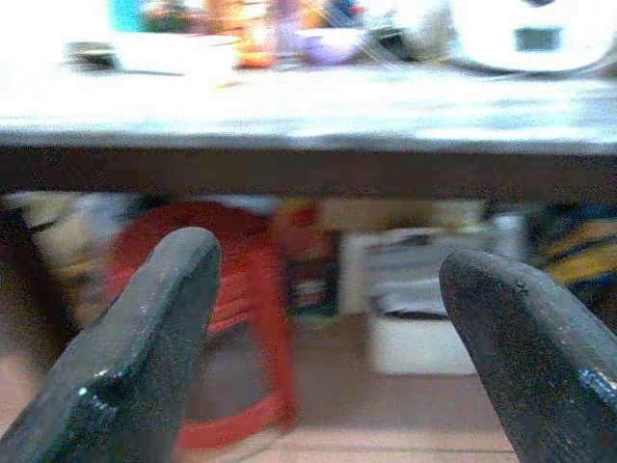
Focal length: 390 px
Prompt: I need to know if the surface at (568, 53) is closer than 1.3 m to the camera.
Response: yes

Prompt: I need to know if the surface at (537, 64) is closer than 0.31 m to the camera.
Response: no

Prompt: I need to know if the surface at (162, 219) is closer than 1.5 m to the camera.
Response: yes

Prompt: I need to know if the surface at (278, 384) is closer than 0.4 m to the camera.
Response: no

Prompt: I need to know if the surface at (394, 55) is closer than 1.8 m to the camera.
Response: yes

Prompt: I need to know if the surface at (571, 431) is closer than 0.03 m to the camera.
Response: no

